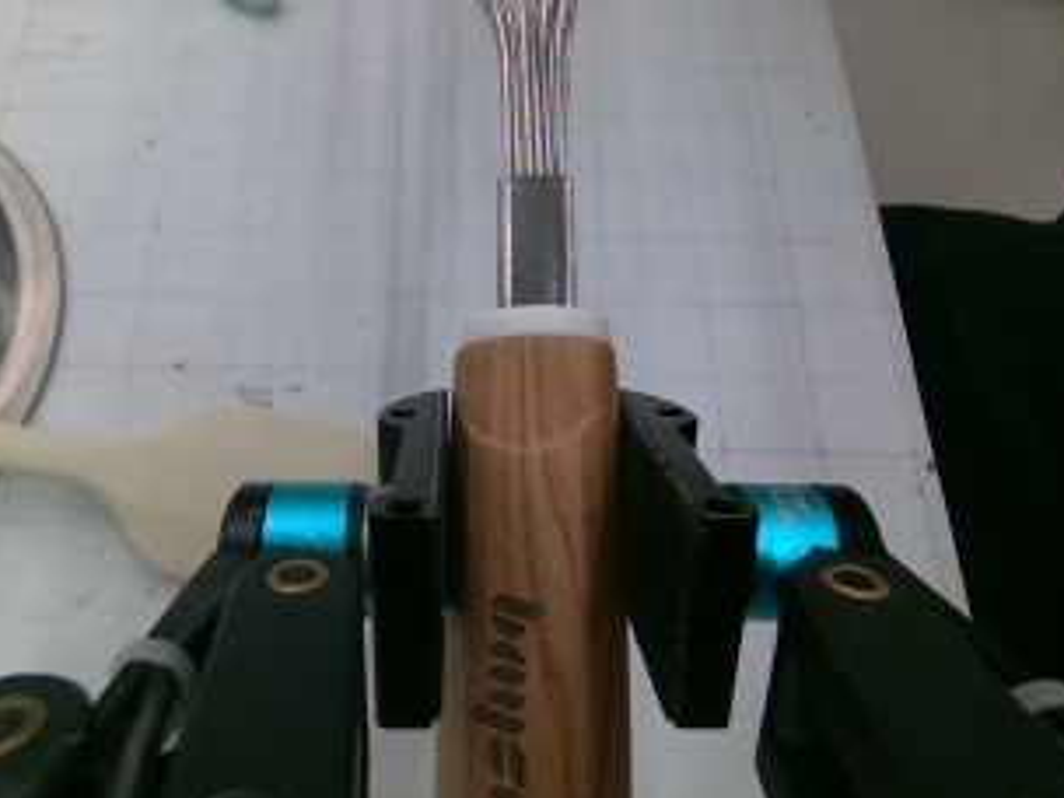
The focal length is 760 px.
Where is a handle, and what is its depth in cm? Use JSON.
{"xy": [533, 722], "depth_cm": 7.4}
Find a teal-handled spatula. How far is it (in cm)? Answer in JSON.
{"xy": [162, 477], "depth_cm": 16.5}
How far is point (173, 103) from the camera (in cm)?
21.3
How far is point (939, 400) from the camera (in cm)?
30.2
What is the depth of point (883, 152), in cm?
103.3
